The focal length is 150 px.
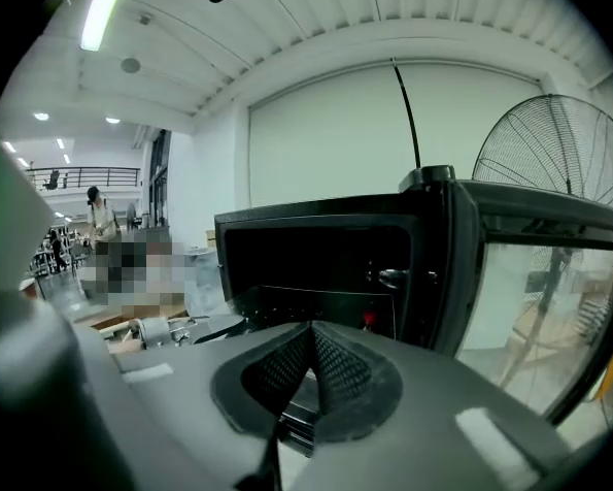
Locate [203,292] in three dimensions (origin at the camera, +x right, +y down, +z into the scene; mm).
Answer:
(-1080, 488, 1434)

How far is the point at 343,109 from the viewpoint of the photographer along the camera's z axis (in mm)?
1249

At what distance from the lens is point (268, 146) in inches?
67.88

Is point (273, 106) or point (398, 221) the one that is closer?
point (398, 221)

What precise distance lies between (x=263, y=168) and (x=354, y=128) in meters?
1.156

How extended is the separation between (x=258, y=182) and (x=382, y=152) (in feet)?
4.801

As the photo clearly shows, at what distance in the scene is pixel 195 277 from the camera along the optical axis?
4.478ft

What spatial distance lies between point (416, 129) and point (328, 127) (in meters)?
0.846

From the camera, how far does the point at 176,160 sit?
261.8 cm

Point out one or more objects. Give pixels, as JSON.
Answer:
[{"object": "black fridge", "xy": [316, 249]}, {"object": "wire-caged fan", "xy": [563, 153]}]

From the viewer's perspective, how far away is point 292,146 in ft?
5.169

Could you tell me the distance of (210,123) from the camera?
6.274ft

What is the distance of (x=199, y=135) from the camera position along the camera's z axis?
2095mm

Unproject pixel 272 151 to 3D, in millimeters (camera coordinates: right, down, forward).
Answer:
(-418, -1140, 1703)

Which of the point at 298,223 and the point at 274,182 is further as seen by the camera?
the point at 274,182

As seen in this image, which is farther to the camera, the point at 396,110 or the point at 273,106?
the point at 273,106

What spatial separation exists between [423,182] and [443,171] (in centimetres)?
1.9

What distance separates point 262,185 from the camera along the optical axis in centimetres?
183.6
